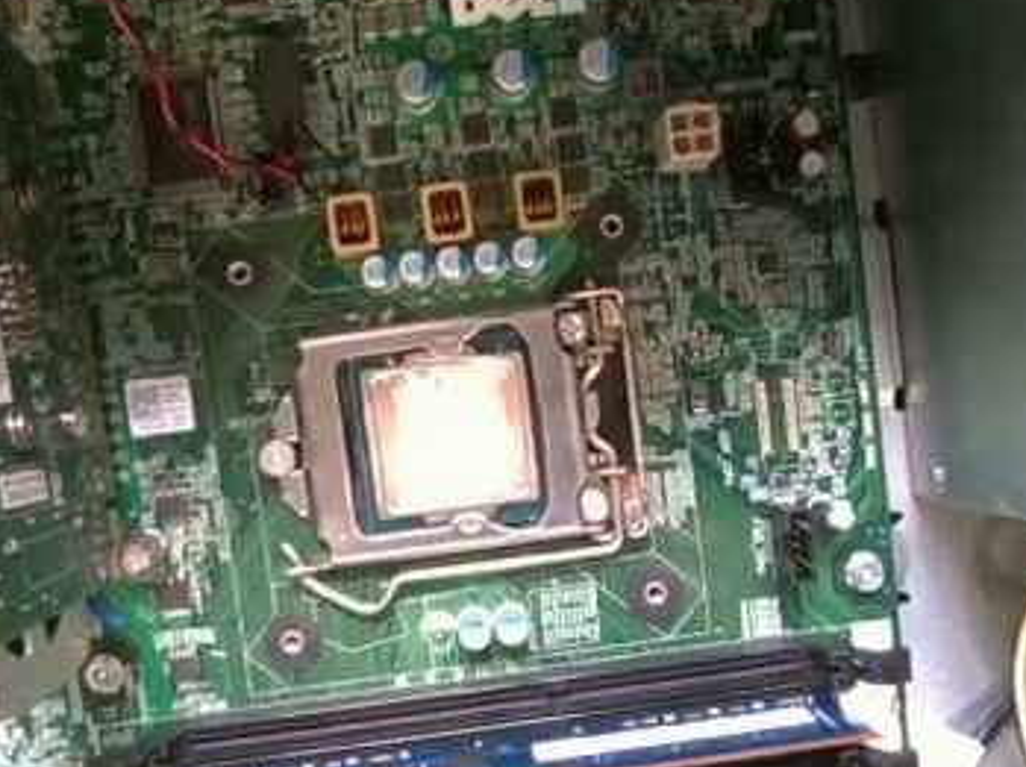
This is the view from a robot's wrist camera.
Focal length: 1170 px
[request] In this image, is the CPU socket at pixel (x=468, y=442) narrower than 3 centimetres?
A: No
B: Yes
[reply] A
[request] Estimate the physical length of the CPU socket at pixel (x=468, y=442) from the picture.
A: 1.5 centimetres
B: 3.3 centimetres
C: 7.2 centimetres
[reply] C
